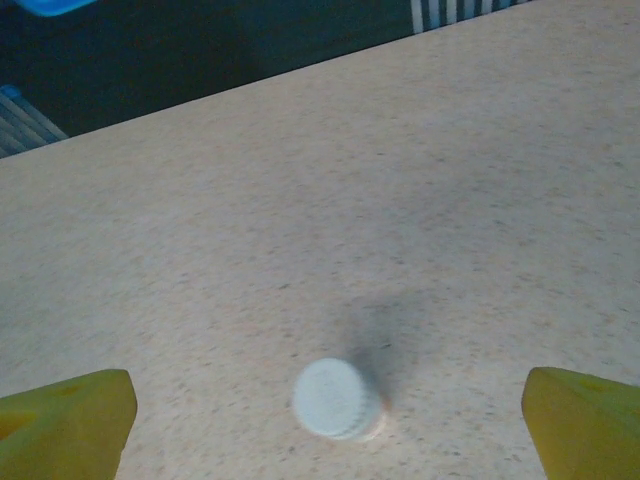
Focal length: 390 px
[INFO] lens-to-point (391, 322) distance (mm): 303
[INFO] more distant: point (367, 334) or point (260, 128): point (260, 128)
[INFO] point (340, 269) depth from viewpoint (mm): 337
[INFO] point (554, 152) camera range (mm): 329
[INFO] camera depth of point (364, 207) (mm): 359
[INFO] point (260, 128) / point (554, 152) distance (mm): 297
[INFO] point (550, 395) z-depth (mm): 83
